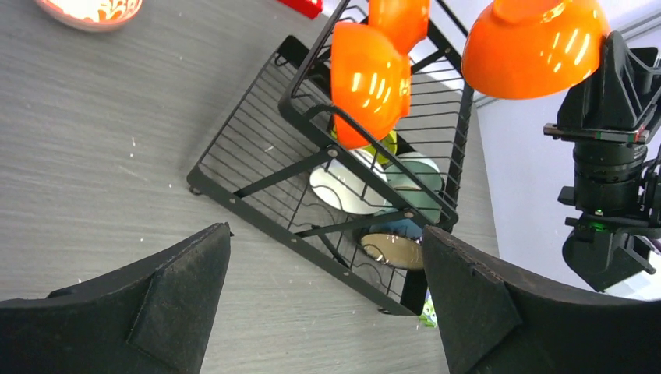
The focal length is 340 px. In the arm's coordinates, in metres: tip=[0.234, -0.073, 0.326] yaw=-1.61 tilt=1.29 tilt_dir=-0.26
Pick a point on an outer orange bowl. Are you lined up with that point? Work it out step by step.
Outer orange bowl: pixel (535, 39)
Spot straight below the gripper: (159, 278)
Gap right in the picture ≈ 0.162 m
Gap up in the picture ≈ 0.161 m
Picture right, in the arm's axes = (cos(yaw), sin(yaw)) = (cos(-1.61), sin(-1.61)) = (-0.039, -0.999)
Picture up, in the arm's axes = (-sin(yaw), cos(yaw)) = (0.999, -0.039)
Move = gap right · picture right + gap up · picture up = 0.162 · (-0.039, -0.999) + 0.161 · (0.999, -0.039) = (0.155, -0.168) m
Target = tip + move = (0.234, -0.073) + (0.155, -0.168) = (0.389, -0.241) m
Distance to move = √(0.155² + (-0.168)²) = 0.229 m
Lined up (within 0.02 m)? 0.229 ≥ 0.02, so no
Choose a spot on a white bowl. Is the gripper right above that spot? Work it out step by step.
White bowl: pixel (336, 185)
Spot straight below the gripper: (159, 278)
Gap right in the picture ≈ 0.230 m
Gap up in the picture ≈ 0.156 m
Picture right, in the arm's axes = (cos(yaw), sin(yaw)) = (cos(-1.61), sin(-1.61)) = (-0.039, -0.999)
Picture up, in the arm's axes = (-sin(yaw), cos(yaw)) = (0.999, -0.039)
Move = gap right · picture right + gap up · picture up = 0.230 · (-0.039, -0.999) + 0.156 · (0.999, -0.039) = (0.147, -0.236) m
Target = tip + move = (0.234, -0.073) + (0.147, -0.236) = (0.381, -0.309) m
Distance to move = √(0.147² + (-0.236)²) = 0.278 m
Lined up (within 0.02 m)? 0.278 ≥ 0.02, so no
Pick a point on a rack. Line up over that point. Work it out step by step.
Rack: pixel (273, 143)
Spot straight below the gripper: (159, 278)
Gap right in the picture ≈ 0.131 m
Gap up in the picture ≈ 0.211 m
Picture right, in the arm's axes = (cos(yaw), sin(yaw)) = (cos(-1.61), sin(-1.61)) = (-0.039, -0.999)
Picture up, in the arm's axes = (-sin(yaw), cos(yaw)) = (0.999, -0.039)
Move = gap right · picture right + gap up · picture up = 0.131 · (-0.039, -0.999) + 0.211 · (0.999, -0.039) = (0.206, -0.139) m
Target = tip + move = (0.234, -0.073) + (0.206, -0.139) = (0.440, -0.212) m
Distance to move = √(0.206² + (-0.139)²) = 0.249 m
Lined up already (within 0.02 m)? 0.249 ≥ 0.02, so no
